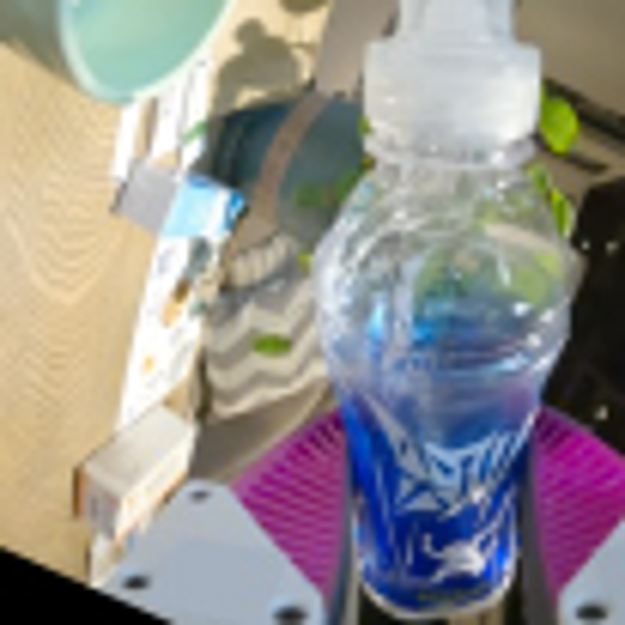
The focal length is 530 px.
Operator: What depth does the camera see the point at (x=233, y=288) at in inches?
Robot: 50.3
Operator: Estimate the depth separation of the point at (x=603, y=306) relative to the point at (x=257, y=57). Use inches.
Robot: 173.2
Operator: How far are the point at (x=233, y=288) and the point at (x=257, y=57) from each other in inches?
Robot: 37.0
Operator: Say whether the point at (x=9, y=397) sits closer to the lens than the point at (x=197, y=154) does. (Y/N)
Robot: Y
Operator: Guess how far the point at (x=318, y=227) is from the lens. Use inches.
Robot: 16.5
Operator: The point at (x=506, y=318) is how far from the camera in inches?
Robot: 3.5
